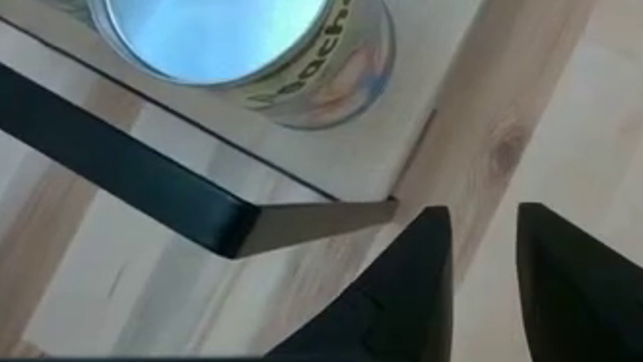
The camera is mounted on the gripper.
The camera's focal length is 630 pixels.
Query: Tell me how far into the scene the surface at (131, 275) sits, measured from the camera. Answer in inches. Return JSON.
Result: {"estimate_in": 12.6}
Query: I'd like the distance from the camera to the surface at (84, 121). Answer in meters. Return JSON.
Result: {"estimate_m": 0.123}
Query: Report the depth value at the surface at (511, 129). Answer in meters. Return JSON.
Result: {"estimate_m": 0.277}
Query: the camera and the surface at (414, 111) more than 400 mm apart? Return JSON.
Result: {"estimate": false}
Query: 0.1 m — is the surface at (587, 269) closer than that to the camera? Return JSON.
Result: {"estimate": true}
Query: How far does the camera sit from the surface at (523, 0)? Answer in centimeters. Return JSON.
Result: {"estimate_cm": 27.8}
